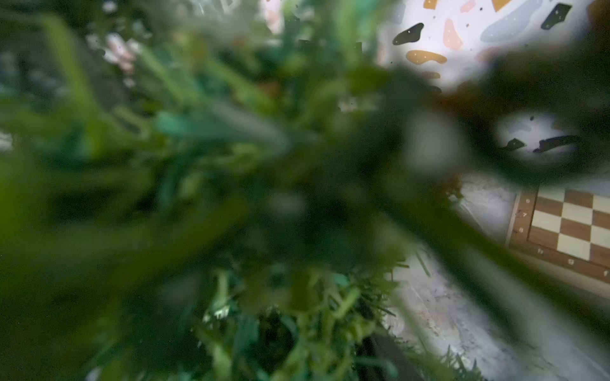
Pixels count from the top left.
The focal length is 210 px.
What is the distance between the camera and pixel x=459, y=356?
Answer:
0.254 m
What is the distance between the camera and pixel x=442, y=344?
Answer:
0.265 m
Between pixel x=421, y=322 and pixel x=454, y=59, what's closest to the camera?
Answer:
pixel x=421, y=322
